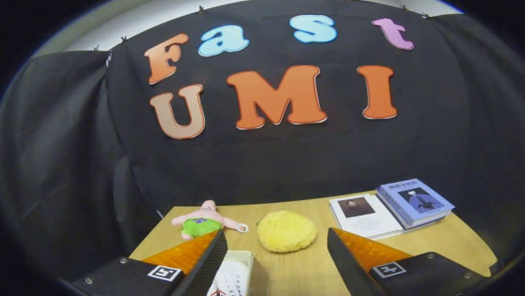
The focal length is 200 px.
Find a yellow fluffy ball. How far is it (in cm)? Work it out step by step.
Pixel: (285, 228)
Endpoints: (257, 231), (316, 231)
Size in the image = 316 - 257 = 59 px
True size ~ 16.4 cm
Depth = focal length * true size / size in the image = 200 * 16.4 / 59 = 55.6 cm
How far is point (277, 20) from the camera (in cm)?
58.3
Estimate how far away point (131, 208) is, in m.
0.866
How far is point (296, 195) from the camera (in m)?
0.866
